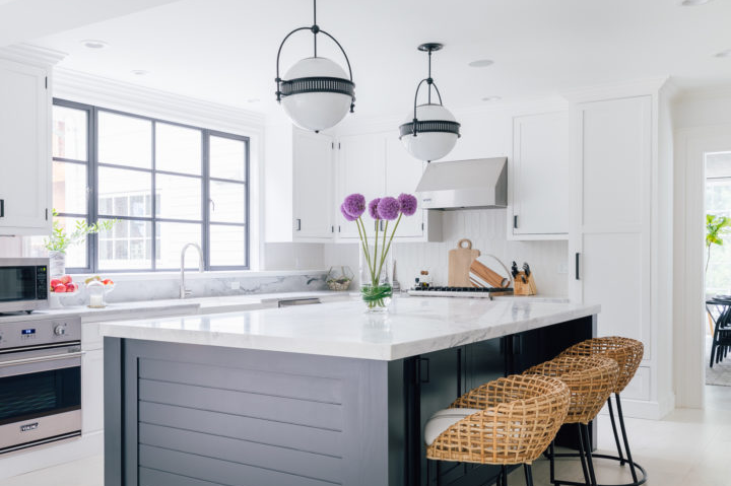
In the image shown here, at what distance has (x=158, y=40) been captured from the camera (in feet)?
13.8

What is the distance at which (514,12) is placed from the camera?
13.0ft

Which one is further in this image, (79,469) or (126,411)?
(79,469)

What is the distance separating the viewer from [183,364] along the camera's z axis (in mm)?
2817

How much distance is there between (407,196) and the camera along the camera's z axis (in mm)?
3362

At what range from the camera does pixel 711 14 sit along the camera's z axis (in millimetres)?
4101

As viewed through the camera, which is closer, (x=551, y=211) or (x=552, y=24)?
(x=552, y=24)

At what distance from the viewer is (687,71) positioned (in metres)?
5.34

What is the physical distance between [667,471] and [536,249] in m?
2.65

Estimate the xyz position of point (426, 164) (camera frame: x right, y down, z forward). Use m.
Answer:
(0.54, -0.70, 6.55)

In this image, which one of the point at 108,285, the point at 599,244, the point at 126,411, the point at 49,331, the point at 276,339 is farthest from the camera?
the point at 599,244

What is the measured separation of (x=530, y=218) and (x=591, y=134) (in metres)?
0.83

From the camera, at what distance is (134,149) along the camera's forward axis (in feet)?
18.0

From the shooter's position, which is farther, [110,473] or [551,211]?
[551,211]

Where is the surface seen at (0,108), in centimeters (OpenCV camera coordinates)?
(-203, -76, 386)

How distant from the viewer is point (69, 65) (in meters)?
4.67

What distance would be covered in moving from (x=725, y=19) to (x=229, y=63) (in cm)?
293

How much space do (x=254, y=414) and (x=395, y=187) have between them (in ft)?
14.4

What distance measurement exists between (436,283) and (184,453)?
14.2 ft

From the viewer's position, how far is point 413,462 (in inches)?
110

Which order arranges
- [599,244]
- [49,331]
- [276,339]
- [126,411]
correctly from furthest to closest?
[599,244], [49,331], [126,411], [276,339]

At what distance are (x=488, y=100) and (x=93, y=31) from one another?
3.37m

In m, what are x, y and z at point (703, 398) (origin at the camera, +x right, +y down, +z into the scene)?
(2.65, 1.24, 5.90)
